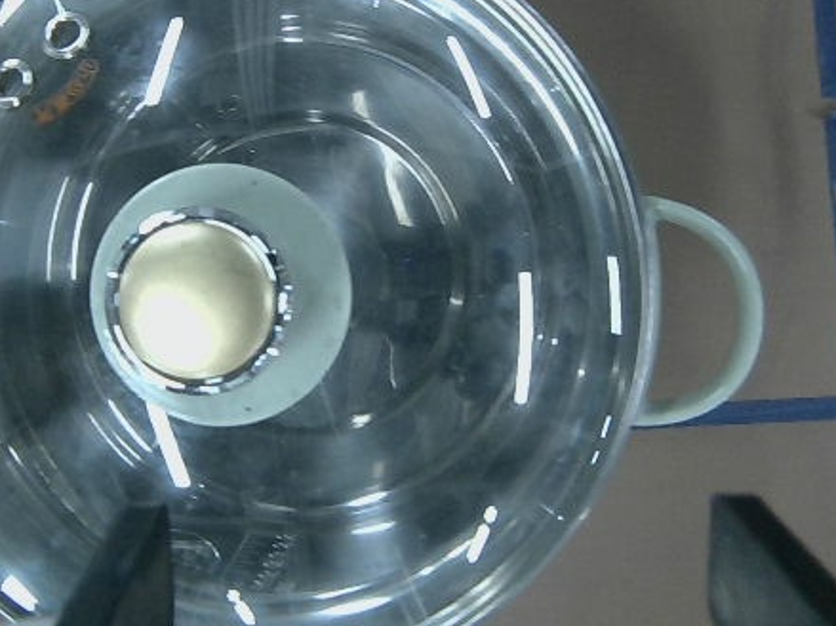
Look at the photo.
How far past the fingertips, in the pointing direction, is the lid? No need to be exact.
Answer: Around 6 cm to go.
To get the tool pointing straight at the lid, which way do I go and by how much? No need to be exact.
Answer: Roughly 4 cm to the left and 4 cm up.
